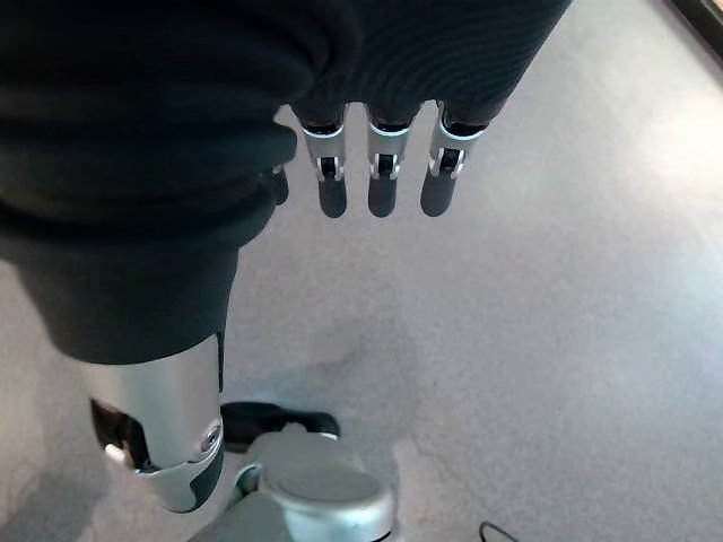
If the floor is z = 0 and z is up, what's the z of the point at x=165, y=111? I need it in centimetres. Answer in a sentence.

It's 53cm up.

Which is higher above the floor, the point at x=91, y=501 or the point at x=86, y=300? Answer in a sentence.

It's the point at x=86, y=300.

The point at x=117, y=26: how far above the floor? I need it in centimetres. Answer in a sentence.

It's 54cm up.

